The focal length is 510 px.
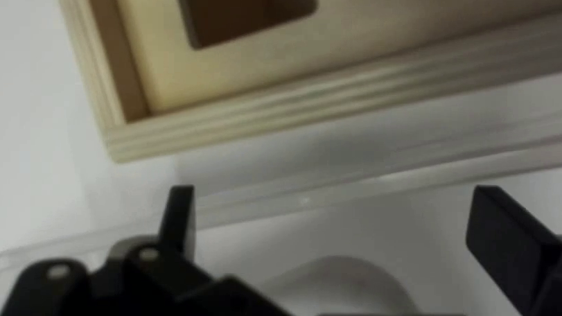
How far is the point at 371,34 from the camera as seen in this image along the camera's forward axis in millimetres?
113

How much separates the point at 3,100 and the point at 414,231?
273mm

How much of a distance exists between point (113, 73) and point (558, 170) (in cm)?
19.1

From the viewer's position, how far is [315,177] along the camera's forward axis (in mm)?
266

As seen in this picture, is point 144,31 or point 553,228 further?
point 553,228

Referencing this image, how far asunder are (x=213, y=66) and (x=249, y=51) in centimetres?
1.1

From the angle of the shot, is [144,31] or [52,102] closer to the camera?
[144,31]

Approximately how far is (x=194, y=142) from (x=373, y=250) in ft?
0.544

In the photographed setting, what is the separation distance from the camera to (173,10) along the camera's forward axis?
127mm

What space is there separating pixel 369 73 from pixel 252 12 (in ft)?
0.119

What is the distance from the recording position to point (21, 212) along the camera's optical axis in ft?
1.150

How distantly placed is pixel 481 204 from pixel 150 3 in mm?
111

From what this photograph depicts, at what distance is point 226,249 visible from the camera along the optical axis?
0.296m

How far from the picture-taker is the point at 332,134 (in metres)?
0.256

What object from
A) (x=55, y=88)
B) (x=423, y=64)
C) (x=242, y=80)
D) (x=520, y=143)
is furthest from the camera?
(x=55, y=88)

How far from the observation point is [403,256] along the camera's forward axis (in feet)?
0.859

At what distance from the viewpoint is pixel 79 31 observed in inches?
4.90

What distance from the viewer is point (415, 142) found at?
244 millimetres

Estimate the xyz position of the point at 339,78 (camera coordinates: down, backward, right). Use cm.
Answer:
(-1.7, -11.0, 1.2)

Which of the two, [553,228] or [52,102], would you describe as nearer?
[553,228]

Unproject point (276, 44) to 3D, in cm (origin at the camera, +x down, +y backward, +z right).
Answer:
(-2.7, -12.0, -0.1)

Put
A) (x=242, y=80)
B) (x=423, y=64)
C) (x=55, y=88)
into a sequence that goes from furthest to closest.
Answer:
(x=55, y=88) > (x=242, y=80) > (x=423, y=64)

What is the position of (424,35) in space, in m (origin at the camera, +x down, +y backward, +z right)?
(-0.026, -0.110, 0.030)
